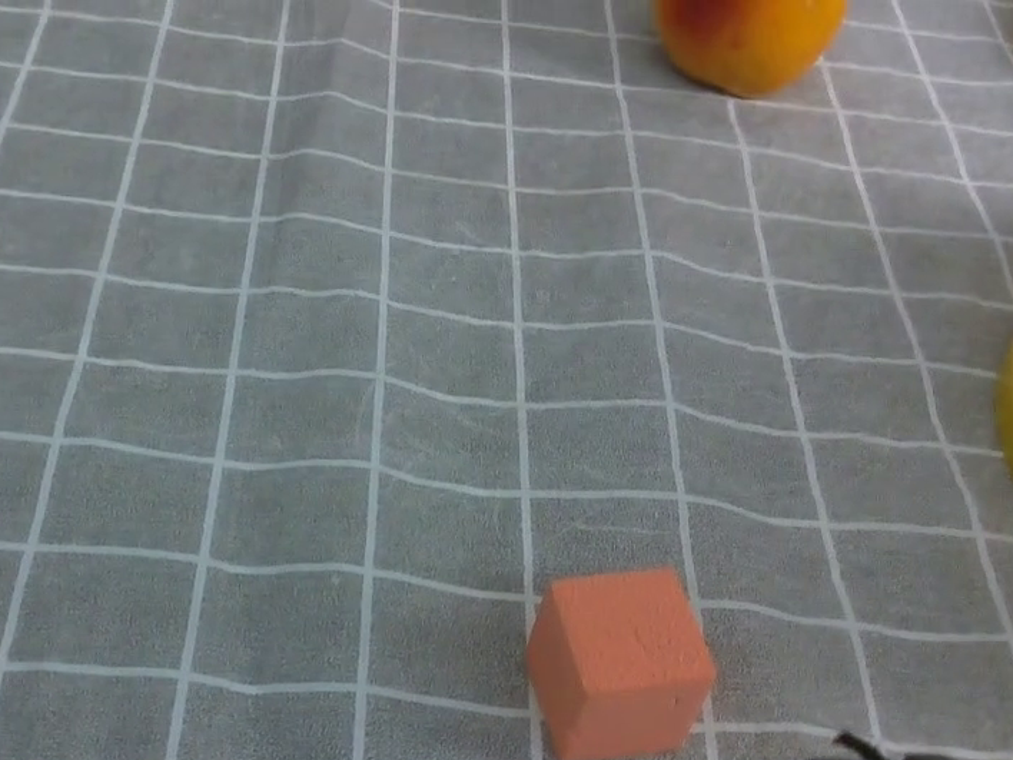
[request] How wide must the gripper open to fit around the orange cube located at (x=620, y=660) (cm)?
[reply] 4.8
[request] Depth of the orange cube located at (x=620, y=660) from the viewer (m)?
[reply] 0.321
